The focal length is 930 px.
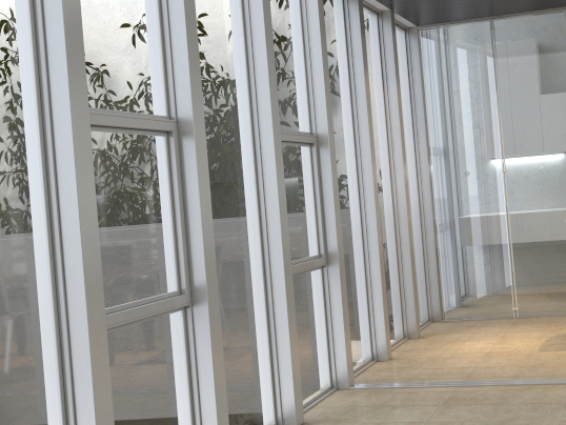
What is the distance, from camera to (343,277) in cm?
594

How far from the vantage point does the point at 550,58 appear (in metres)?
7.99

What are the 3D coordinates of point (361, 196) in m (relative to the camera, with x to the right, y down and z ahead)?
(0.57, -0.12, 6.75)

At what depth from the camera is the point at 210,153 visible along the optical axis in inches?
180

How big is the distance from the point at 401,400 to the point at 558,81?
12.5ft

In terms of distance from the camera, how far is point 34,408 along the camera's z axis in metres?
3.23

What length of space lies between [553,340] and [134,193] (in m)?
4.12

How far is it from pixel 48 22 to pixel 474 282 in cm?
573

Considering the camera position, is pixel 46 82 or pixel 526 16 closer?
pixel 46 82

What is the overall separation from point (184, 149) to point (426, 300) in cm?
471

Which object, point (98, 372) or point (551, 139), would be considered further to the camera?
point (551, 139)

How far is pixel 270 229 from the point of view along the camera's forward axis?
16.6 feet

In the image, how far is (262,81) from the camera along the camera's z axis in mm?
5032

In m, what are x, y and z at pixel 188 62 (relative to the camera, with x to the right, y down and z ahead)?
(-0.41, -0.66, 4.17)

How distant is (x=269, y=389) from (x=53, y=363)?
1.89 m

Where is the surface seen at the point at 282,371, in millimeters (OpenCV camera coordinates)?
(1, 855, 5061)

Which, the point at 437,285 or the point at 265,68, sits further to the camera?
the point at 437,285

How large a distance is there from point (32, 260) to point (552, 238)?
576cm

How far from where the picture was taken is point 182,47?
4180 millimetres

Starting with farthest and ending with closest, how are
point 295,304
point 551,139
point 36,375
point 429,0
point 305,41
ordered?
point 551,139 > point 429,0 > point 305,41 > point 295,304 > point 36,375

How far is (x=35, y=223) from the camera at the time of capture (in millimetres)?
3295

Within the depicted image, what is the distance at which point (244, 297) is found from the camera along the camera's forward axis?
4.82m

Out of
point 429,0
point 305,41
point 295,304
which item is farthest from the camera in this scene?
point 429,0
